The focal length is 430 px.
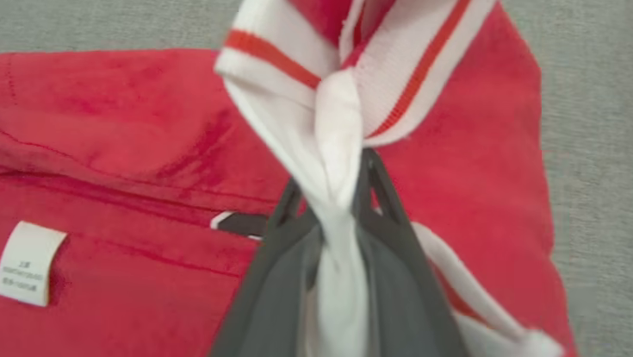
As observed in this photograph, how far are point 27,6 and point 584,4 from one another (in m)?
0.318

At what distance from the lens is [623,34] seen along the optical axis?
21.7cm

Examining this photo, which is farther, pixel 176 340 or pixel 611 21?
pixel 611 21

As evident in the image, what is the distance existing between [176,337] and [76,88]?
4.83 inches

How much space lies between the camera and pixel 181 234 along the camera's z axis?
0.185 metres

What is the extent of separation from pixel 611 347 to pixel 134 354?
19.2cm

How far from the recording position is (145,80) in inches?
7.82

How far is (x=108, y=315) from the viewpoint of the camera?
18.2 cm

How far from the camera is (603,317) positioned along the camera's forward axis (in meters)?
0.180

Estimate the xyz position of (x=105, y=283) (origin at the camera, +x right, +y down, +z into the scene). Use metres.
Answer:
(-0.087, 0.043, 0.182)

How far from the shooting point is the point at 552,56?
21.4 cm

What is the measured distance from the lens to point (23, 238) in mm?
185

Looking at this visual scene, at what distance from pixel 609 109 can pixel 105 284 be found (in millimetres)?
243

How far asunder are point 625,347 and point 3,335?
0.255m

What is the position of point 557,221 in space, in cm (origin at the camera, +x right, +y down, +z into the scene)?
(10.6, 1.8, 19.0)

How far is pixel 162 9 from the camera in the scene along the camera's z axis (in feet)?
0.761

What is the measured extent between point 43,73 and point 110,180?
0.075 metres

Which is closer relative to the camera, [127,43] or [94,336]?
[94,336]

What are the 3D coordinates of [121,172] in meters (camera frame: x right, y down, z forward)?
(-0.080, -0.003, 0.176)

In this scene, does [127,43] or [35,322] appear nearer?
[35,322]

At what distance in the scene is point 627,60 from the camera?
21.1 centimetres
